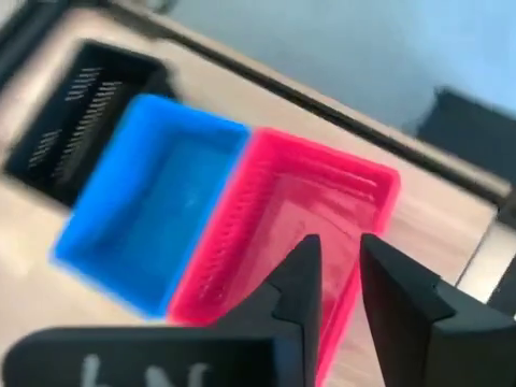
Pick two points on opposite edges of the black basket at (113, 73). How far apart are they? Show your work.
Physical size ≈ 15.7 cm
Opposite edges: (45, 194), (139, 54)
Size in pixels = √((139 - 45)² + (194 - 54)²) = 169 px
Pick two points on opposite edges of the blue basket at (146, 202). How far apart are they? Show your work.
Physical size ≈ 14.4 cm
Opposite edges: (105, 289), (191, 108)
Size in pixels = √((191 - 105)² + (289 - 108)²) = 200 px
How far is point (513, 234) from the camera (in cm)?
27.9
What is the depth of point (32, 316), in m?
0.37
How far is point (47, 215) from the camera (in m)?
0.40
